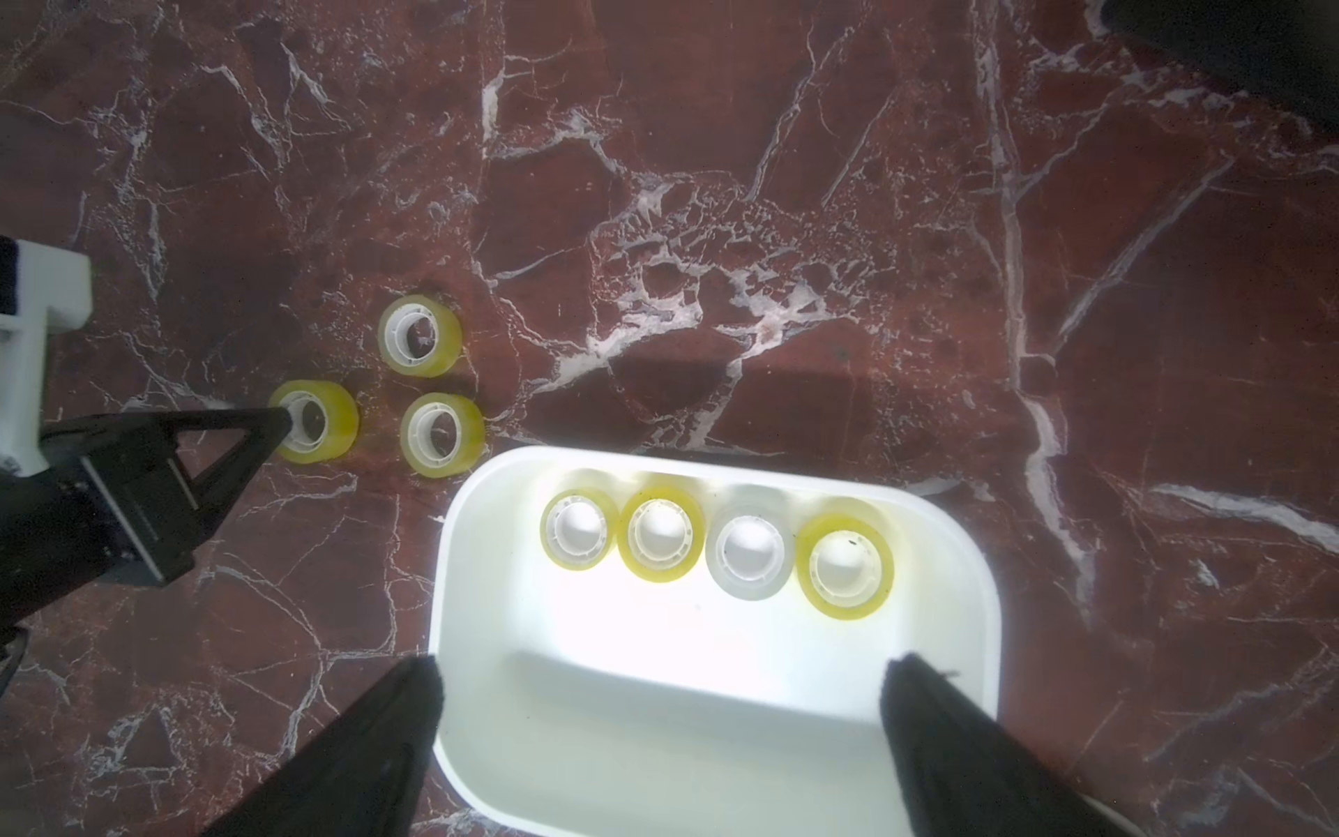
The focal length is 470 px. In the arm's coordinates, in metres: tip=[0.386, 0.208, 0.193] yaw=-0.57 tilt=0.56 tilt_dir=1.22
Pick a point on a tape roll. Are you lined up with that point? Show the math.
Tape roll: pixel (309, 446)
Where the gripper would land: (700, 541)
Offset right in the image ≈ -0.239 m
Offset up in the image ≈ 0.046 m
Image right, in the arm's axes = (cos(yaw), sin(yaw)) = (cos(-0.57), sin(-0.57)) = (0.842, -0.540)
Image up, in the arm's axes = (-sin(yaw), cos(yaw)) = (0.540, 0.842)
Move = offset right × image right + offset up × image up = -0.239 × (0.842, -0.540) + 0.046 × (0.540, 0.842) = (-0.176, 0.168) m
Goal = tip + move = (0.386, 0.208) + (-0.176, 0.168) = (0.210, 0.376) m
Length of the move = √((-0.176)² + 0.168²) = 0.243 m
Lined up (within 0.02 m)? 0.243 ≥ 0.02, so no
